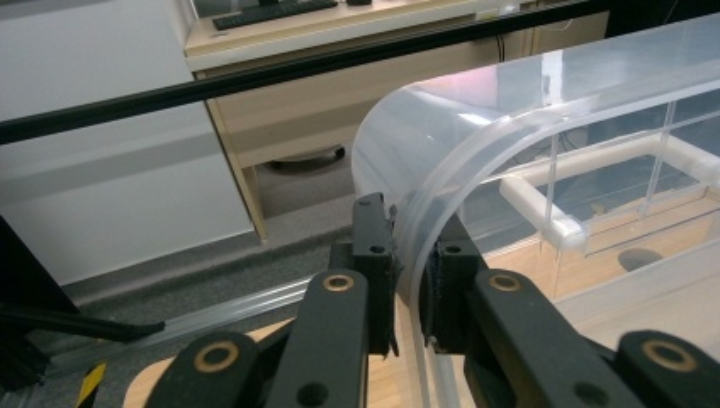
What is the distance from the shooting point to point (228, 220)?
1.361m

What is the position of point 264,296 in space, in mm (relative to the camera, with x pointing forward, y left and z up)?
(1226, 322, -310)

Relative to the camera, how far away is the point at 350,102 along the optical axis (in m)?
1.299

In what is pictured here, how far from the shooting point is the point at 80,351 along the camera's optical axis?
3.651 ft

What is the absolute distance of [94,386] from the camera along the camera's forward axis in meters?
1.014

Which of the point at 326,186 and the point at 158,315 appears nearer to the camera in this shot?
the point at 158,315

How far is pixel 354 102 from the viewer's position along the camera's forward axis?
1302mm

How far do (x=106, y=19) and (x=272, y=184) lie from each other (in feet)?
3.144

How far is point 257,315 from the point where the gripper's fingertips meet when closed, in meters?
1.167

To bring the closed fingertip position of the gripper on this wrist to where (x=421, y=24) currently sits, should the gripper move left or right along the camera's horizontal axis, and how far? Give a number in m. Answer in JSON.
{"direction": "right", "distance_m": 0.190}

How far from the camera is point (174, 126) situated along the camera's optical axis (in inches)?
44.38

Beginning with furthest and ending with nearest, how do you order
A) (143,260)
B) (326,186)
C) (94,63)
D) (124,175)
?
(326,186)
(143,260)
(124,175)
(94,63)

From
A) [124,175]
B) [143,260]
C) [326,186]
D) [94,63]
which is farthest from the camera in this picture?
[326,186]

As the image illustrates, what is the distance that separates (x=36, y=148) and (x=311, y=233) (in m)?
0.886

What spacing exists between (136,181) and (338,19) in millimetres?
826

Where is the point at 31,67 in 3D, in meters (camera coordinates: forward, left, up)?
(0.943, 0.848, 0.351)

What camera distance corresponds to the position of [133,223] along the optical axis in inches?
49.42

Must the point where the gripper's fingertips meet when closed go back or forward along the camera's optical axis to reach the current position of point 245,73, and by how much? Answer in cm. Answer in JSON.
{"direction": "forward", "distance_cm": 72.4}

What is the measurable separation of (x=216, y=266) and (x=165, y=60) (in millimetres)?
725

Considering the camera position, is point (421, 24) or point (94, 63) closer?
point (94, 63)

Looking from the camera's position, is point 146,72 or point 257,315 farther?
point 257,315

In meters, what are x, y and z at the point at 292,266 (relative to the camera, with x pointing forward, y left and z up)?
(1.332, 0.245, -0.225)

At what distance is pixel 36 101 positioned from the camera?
3.228 ft

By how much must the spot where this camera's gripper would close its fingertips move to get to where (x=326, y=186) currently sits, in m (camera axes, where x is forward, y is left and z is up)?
(1.608, 0.167, 0.088)

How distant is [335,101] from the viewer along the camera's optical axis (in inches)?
50.27

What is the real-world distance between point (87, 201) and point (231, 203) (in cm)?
43.8

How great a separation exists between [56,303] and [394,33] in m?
1.315
